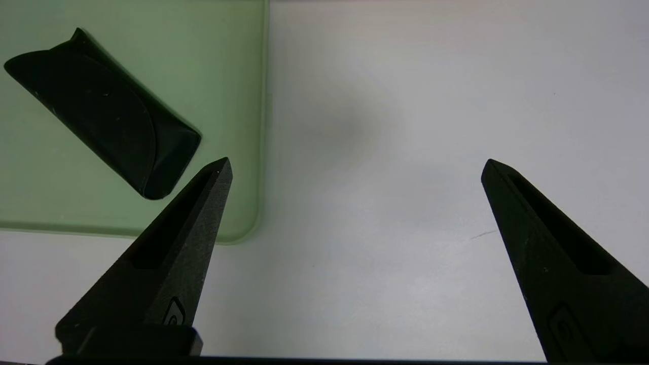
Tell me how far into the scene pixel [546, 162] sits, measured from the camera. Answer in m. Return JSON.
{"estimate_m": 0.28}

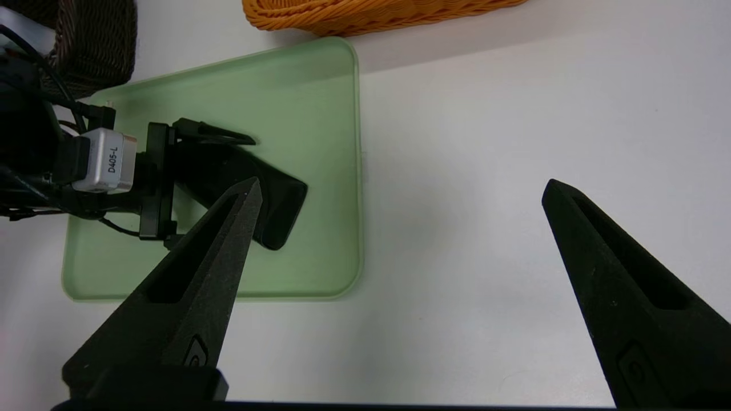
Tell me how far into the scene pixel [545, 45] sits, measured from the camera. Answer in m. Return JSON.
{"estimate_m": 0.33}

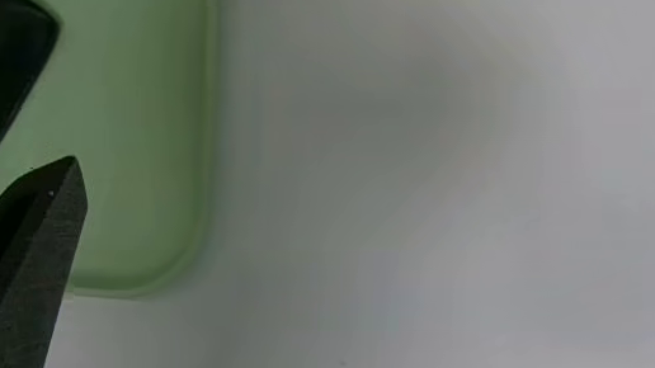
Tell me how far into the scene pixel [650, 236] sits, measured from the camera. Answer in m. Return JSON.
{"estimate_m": 0.28}

